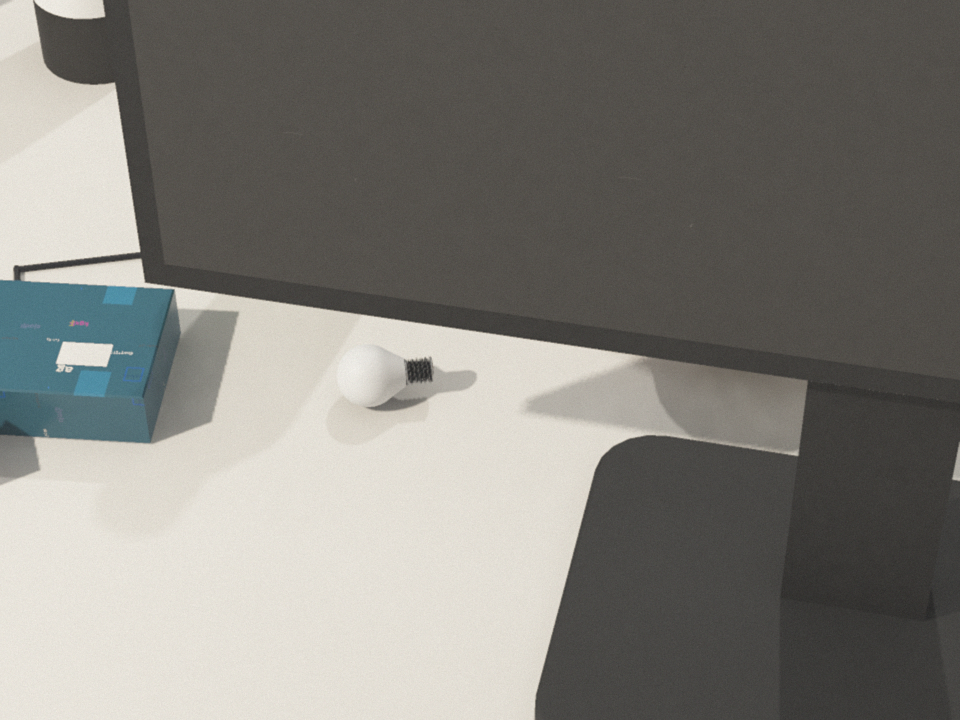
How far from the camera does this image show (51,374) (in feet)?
3.03

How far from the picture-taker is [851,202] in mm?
706

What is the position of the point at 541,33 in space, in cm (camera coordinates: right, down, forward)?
(1.9, -10.1, 68.9)

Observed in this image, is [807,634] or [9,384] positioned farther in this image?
[9,384]

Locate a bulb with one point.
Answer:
(379, 374)

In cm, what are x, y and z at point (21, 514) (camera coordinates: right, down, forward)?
(-18.6, 6.3, 90.4)

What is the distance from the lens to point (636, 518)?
0.89 metres

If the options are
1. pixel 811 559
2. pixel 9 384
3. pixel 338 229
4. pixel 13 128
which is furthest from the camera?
pixel 13 128

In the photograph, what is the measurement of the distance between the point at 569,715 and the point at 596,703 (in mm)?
11

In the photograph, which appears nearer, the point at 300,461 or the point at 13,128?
the point at 300,461

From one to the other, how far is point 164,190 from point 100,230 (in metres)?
0.27

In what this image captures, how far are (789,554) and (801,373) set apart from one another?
0.10 metres

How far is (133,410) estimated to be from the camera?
919mm

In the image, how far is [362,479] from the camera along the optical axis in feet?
3.01

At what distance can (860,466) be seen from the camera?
798 mm

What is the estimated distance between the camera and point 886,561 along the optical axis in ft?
2.72

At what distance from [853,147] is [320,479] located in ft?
1.02

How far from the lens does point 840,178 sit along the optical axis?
2.300 ft
